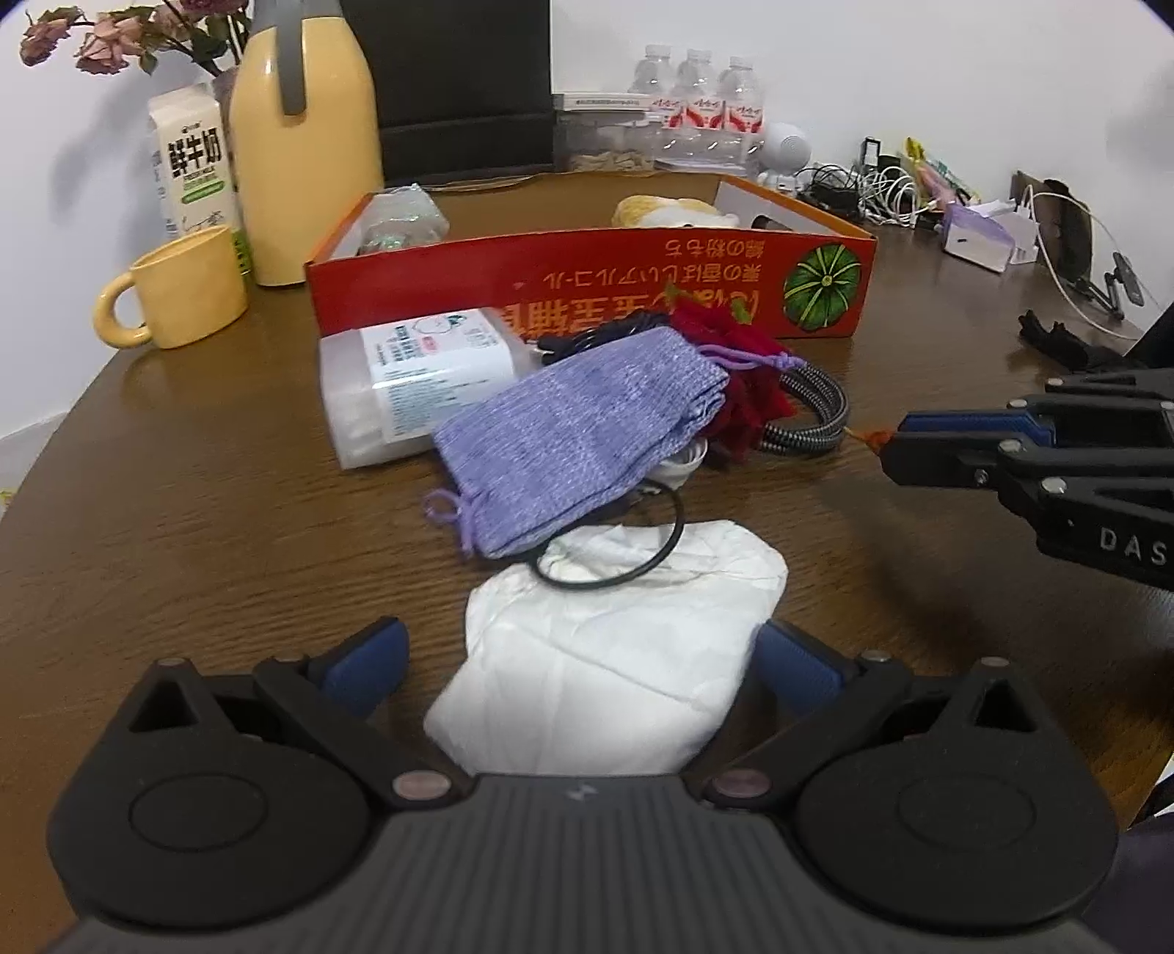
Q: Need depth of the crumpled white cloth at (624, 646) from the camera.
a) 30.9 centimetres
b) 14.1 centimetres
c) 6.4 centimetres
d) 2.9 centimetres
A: b) 14.1 centimetres
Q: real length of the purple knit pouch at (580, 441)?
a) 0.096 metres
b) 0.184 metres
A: a) 0.096 metres
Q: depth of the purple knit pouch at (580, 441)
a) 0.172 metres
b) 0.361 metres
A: a) 0.172 metres
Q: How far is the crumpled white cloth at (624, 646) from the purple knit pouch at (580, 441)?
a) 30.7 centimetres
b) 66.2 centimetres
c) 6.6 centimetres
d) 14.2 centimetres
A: c) 6.6 centimetres
